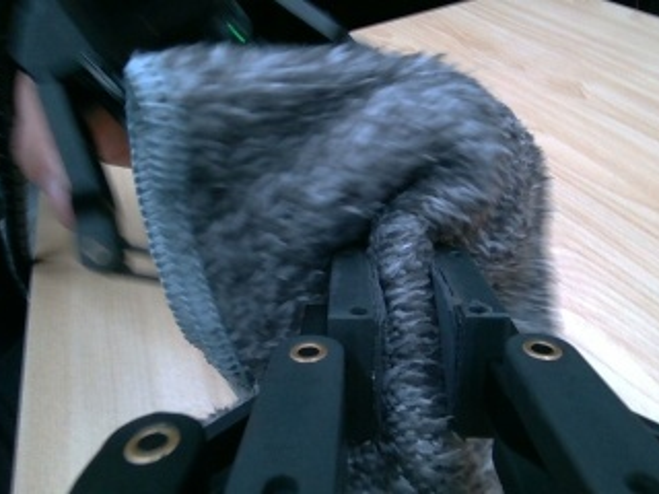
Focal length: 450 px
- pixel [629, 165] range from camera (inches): 11.1
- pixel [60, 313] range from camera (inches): 10.1
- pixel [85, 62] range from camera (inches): 4.9
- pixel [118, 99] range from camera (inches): 5.1
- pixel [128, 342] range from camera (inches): 9.3
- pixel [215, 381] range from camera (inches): 8.4
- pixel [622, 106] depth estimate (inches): 13.1
